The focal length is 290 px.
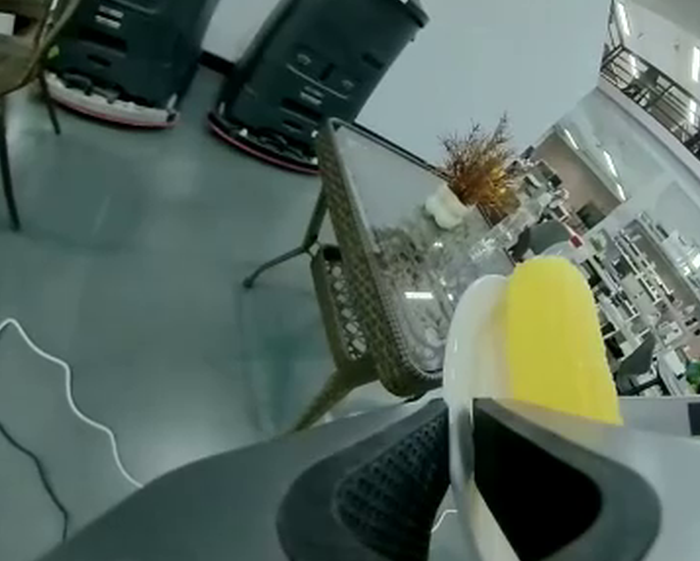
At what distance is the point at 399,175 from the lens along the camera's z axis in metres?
0.733

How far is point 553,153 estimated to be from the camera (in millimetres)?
4442

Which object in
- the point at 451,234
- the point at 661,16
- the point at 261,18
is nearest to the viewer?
the point at 451,234

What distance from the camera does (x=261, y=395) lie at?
0.909m

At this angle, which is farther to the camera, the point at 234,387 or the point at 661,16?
the point at 661,16

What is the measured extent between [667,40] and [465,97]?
4.990m

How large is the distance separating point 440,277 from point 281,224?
0.957m

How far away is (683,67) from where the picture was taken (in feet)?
7.166

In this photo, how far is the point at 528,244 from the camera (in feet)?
4.886

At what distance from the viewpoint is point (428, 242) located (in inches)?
24.59

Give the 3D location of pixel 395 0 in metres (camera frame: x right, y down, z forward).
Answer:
(0.092, -1.146, 0.939)

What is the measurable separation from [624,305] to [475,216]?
4.527m

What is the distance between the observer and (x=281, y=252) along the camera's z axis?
1276 mm

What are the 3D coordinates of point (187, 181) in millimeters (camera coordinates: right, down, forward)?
(-678, -381, 1191)

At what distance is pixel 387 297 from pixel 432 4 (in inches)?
87.11

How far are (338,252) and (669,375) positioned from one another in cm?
225.5

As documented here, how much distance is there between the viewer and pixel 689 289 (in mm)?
2573

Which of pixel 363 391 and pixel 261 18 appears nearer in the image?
pixel 363 391

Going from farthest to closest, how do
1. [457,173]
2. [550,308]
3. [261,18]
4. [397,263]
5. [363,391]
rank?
[261,18] > [363,391] > [457,173] > [397,263] > [550,308]

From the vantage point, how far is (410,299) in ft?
1.553

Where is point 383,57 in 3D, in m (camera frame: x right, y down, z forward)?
(0.089, -1.036, 1.191)

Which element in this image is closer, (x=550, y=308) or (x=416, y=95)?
(x=550, y=308)

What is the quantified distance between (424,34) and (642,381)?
3.006m
